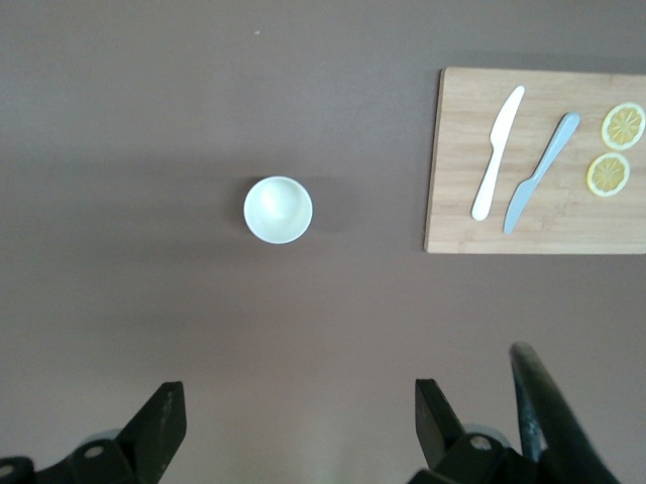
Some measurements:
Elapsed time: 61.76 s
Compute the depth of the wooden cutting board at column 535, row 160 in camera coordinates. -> 510 mm
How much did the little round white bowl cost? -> The photo doesn't show what the bowl cost, so I can't tell.
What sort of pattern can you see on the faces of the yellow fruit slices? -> Segments radiating from the centre
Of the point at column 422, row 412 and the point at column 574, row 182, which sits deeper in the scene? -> the point at column 574, row 182
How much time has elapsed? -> The elapsed time is 61.76 s.
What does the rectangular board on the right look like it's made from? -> It appears to be made of light-coloured wood, possibly bamboo.
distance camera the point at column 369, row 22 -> 465 mm
